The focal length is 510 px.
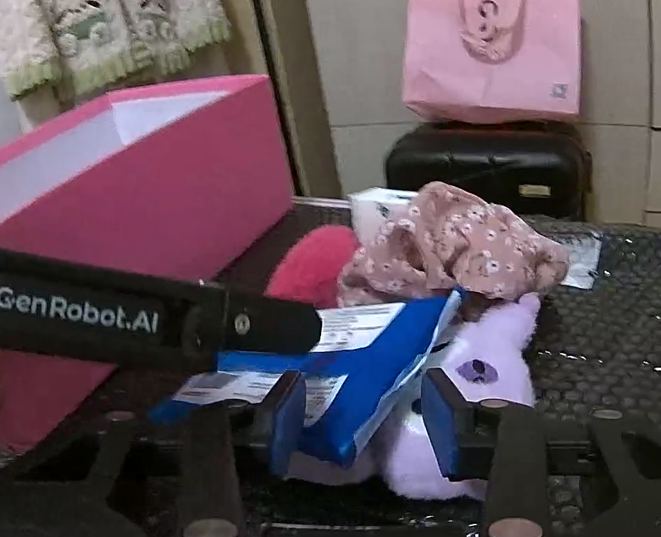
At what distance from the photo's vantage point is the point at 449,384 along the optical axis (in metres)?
0.121

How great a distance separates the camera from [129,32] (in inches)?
39.05

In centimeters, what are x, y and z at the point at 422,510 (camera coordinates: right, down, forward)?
(3.2, 8.7, 17.0)

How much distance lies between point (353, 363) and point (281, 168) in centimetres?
25.2

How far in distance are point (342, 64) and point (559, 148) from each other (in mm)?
512

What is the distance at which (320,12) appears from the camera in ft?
3.348

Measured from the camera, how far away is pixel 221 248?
1.156 feet

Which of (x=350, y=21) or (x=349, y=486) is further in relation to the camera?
(x=350, y=21)

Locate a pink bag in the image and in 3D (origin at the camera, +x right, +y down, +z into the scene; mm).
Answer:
(494, 57), at (279, -365, 806)

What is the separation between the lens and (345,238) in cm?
26.7

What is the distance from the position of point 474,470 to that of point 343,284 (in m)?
0.146

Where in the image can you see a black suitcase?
[487,161]

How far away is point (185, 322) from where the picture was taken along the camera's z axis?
12.0 cm

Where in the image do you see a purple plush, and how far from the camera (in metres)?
(487, 362), 0.176 metres

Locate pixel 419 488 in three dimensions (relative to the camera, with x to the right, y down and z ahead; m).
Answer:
(0.029, 0.072, 0.158)

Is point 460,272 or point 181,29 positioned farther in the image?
point 181,29

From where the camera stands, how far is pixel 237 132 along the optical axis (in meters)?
0.346

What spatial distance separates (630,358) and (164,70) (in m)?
1.153

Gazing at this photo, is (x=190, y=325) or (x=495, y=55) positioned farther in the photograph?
(x=495, y=55)

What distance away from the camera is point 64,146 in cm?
42.8
